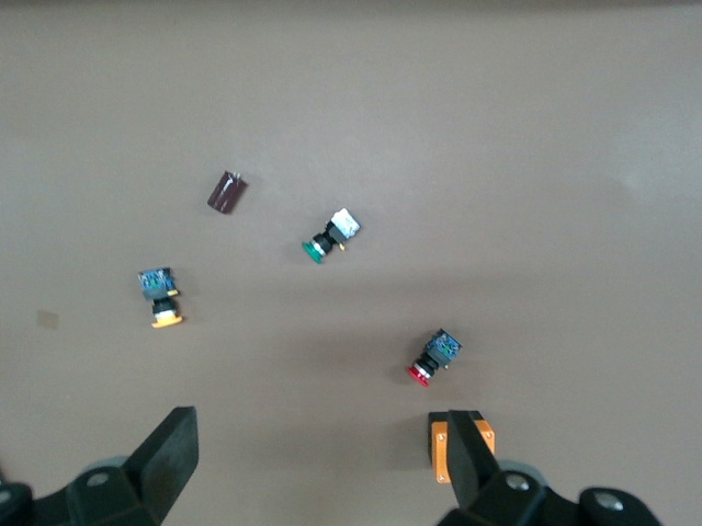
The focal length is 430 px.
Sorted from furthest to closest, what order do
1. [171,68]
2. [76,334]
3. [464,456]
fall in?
[76,334] → [171,68] → [464,456]

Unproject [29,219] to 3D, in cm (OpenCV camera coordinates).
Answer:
(-45.2, -6.3, 58.5)

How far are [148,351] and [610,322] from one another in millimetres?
667

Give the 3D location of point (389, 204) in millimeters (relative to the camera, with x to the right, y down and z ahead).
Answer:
(50, -83, 587)

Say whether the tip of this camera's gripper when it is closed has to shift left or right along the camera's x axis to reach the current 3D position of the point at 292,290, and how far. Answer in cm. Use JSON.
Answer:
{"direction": "left", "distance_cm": 7.6}

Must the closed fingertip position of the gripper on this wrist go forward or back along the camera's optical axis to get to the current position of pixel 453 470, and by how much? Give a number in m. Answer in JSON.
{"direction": "back", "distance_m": 0.027}

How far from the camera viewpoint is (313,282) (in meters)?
0.598

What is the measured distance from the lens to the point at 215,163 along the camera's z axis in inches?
22.78

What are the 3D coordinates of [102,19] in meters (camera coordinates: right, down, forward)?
(-0.333, -0.326, 0.556)

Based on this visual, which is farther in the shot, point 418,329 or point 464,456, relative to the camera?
point 418,329

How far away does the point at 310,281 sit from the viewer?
59.8 centimetres

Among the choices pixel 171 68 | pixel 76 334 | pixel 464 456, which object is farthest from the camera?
pixel 76 334

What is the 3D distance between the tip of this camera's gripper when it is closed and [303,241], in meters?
0.441

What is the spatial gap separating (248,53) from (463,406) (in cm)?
57.8

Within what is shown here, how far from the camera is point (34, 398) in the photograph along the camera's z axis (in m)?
0.614

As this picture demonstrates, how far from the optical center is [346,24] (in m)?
0.560

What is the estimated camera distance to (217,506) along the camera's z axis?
0.635 metres

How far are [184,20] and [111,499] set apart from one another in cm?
61.7

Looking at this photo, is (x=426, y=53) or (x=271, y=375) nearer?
(x=426, y=53)

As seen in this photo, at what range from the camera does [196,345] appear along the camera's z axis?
1.992ft

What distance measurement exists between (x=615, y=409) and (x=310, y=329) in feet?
1.527

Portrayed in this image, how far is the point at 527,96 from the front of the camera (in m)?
0.572

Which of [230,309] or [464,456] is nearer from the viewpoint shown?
[464,456]

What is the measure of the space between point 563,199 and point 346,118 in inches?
12.63

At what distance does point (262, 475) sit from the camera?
630 millimetres

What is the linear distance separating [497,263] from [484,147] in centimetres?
16.2

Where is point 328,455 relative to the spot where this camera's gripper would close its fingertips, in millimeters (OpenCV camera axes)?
(-27, 223, 463)
